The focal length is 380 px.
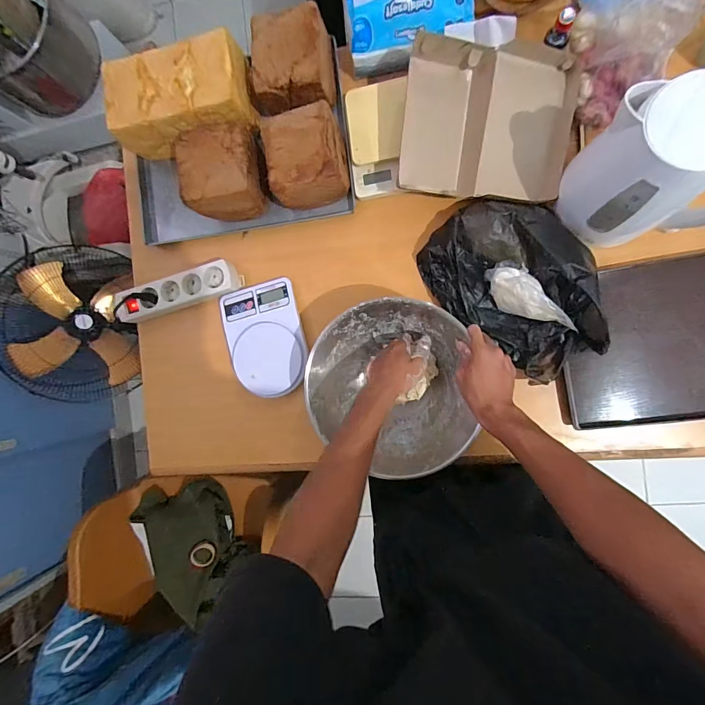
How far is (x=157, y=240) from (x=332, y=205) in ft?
1.11

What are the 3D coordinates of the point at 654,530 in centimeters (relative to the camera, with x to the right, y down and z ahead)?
(25.5, 15.0, 32.0)

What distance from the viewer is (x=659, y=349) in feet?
1.92

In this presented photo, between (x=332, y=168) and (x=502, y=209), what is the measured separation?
254mm

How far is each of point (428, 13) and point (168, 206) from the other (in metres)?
0.53

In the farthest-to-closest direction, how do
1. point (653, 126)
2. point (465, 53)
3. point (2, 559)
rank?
point (2, 559) → point (465, 53) → point (653, 126)

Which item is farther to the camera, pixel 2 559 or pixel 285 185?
pixel 2 559

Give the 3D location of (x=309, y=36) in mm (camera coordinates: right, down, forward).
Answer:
(-62, -454, 545)

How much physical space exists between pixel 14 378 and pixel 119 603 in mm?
695

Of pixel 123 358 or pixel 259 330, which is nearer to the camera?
pixel 259 330

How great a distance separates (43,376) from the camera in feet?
3.72

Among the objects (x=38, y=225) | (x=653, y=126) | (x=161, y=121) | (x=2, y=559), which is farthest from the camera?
(x=38, y=225)

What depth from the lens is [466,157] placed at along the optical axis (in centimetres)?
59.0

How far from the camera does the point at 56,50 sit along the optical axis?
111.1cm

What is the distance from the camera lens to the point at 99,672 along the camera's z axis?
2.832 feet

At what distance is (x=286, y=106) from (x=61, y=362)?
39.07 inches

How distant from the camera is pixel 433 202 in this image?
62.5 centimetres

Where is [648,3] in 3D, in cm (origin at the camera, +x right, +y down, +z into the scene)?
(35.0, -41.2, 44.8)

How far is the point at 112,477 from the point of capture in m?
1.42

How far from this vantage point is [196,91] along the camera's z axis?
58.1 centimetres

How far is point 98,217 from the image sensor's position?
4.537ft

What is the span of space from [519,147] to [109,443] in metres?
1.58
